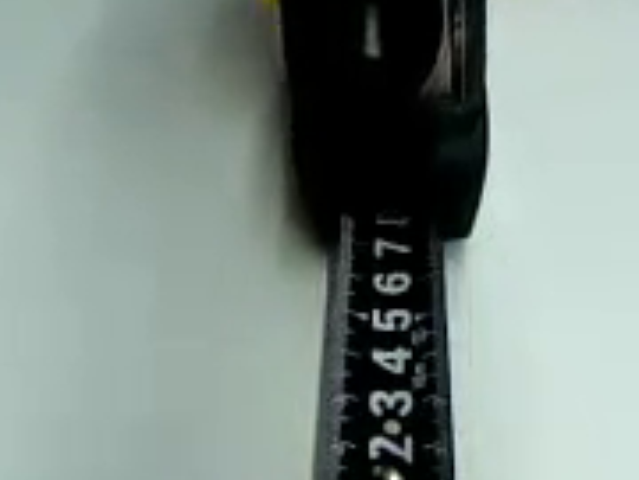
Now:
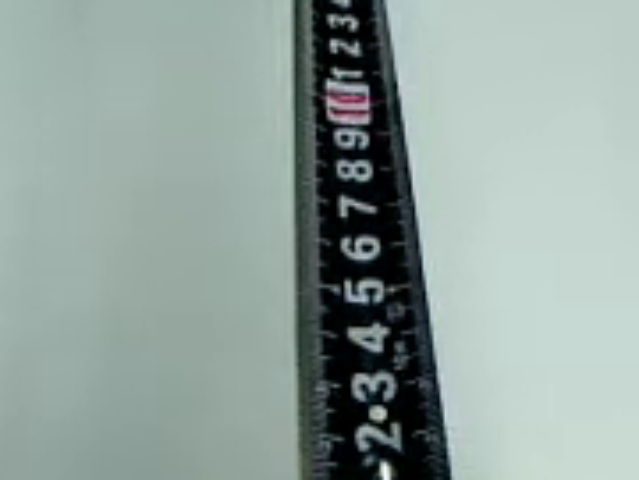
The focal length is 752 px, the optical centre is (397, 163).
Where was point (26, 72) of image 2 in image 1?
out of view
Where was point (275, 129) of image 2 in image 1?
out of view
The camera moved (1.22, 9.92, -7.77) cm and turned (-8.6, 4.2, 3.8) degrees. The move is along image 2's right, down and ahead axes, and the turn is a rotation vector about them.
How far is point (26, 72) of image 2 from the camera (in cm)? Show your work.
Match in image 1: out of view, so can't triangulate
Estimated depth ≈ 21.0 cm
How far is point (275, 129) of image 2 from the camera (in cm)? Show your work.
Match in image 1: out of view, so can't triangulate
Estimated depth ≈ 19.1 cm
